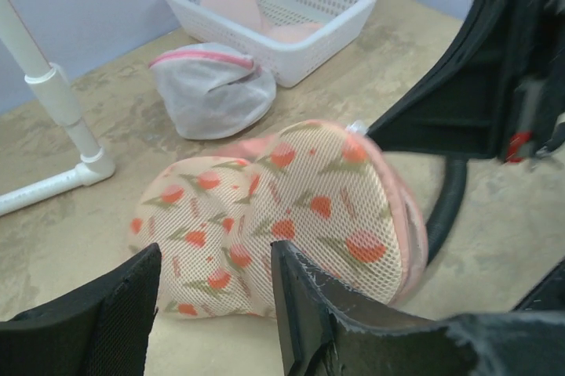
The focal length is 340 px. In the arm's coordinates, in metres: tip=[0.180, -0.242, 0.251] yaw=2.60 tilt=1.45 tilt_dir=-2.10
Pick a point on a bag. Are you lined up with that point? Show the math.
Bag: at (278, 207)
Where the gripper would land, going straight down: (255, 350)
Offset right in the image ≈ 0.030 m
Offset up in the image ≈ 0.089 m
Image right, in the arm's axes = (cos(yaw), sin(yaw)) = (cos(2.60), sin(2.60)) = (-0.857, 0.516)
Image up, in the arm's axes = (-sin(yaw), cos(yaw)) = (-0.516, -0.857)
Move = offset right × image right + offset up × image up = 0.030 × (-0.857, 0.516) + 0.089 × (-0.516, -0.857) = (-0.072, -0.061) m
Target = tip + move = (0.180, -0.242) + (-0.072, -0.061) = (0.108, -0.303) m
Distance to move = √((-0.072)² + (-0.061)²) = 0.094 m
Lined up (within 0.02 m)? 0.094 ≥ 0.02, so no
